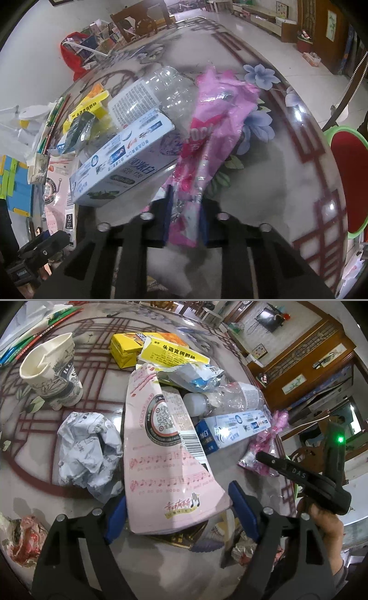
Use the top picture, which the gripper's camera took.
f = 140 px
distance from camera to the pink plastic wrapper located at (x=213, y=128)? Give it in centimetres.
Roughly 10.2 centimetres.
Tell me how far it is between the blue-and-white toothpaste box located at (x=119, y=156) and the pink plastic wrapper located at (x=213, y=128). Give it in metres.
Roughly 0.083 metres.
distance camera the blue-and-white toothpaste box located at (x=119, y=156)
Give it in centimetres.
Roughly 11.7 centimetres.
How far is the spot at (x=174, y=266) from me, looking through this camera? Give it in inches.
Roughly 4.4 inches.
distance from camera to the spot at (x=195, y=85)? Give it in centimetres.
Roughly 19.1 centimetres.
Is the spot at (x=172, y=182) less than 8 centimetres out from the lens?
No.
